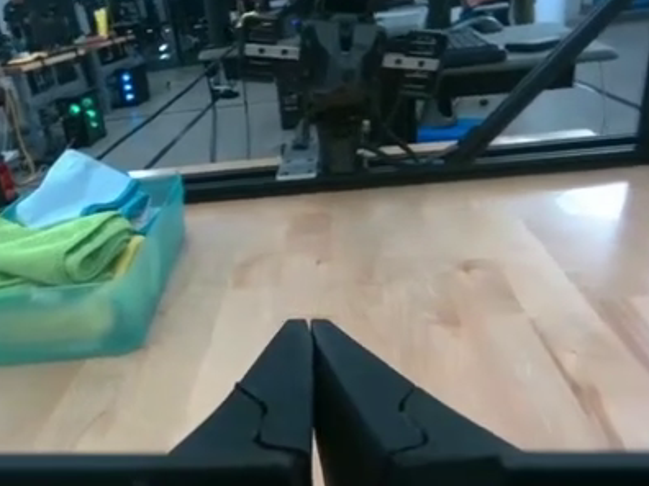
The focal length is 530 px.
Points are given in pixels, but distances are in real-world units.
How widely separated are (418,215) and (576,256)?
0.534ft

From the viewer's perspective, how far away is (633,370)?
341mm

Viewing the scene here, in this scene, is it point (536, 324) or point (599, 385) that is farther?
point (536, 324)

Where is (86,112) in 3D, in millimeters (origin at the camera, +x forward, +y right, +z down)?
(3965, -1860, -1025)

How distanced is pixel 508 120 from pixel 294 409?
0.634 meters

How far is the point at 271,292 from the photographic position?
46.1cm

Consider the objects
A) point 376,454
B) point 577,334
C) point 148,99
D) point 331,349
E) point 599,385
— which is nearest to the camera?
point 376,454

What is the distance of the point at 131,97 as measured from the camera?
14.286 feet

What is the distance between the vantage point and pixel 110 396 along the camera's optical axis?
1.143 ft

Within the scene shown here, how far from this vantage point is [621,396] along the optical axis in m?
0.322

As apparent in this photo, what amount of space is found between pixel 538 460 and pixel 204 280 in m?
0.471

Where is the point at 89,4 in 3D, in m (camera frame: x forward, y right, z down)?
(4.153, -1.918, -1.955)

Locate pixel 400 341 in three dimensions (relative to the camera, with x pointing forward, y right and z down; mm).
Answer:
(384, 53, 70)

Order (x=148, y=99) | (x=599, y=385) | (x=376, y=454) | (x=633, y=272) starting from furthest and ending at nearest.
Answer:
(x=148, y=99) → (x=633, y=272) → (x=599, y=385) → (x=376, y=454)

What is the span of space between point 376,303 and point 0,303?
11.27 inches

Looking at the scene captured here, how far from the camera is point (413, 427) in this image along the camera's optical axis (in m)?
0.064

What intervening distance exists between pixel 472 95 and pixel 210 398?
2.748 feet

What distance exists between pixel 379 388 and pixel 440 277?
1.304ft

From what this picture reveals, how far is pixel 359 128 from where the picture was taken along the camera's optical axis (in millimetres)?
666

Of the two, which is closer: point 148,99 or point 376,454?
point 376,454

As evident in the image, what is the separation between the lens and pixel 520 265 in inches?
18.46

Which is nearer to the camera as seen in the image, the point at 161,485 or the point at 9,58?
the point at 161,485

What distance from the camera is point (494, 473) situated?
4.0 cm
